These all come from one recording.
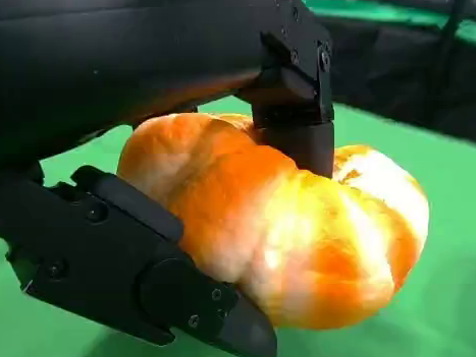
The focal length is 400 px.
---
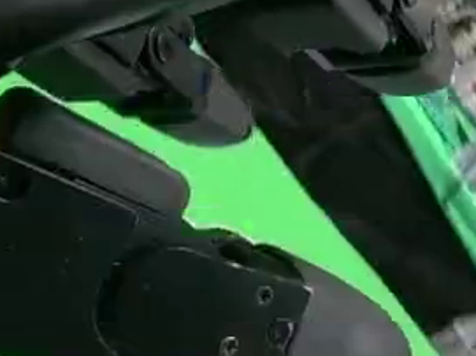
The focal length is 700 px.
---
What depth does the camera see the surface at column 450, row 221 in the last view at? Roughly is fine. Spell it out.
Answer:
one hundred one centimetres
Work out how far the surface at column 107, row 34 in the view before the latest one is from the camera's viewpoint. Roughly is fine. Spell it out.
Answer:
six centimetres
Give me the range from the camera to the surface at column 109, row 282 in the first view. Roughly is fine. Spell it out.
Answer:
eight centimetres
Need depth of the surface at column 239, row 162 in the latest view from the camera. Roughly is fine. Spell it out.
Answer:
fifty-five centimetres
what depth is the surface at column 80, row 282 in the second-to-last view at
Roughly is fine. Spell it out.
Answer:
eight centimetres
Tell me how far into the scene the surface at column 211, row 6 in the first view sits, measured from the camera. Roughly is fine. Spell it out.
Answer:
eight centimetres
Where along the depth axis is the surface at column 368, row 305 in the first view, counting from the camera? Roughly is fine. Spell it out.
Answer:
eleven centimetres
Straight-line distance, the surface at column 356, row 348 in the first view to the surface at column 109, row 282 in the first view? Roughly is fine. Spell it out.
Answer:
fifteen centimetres
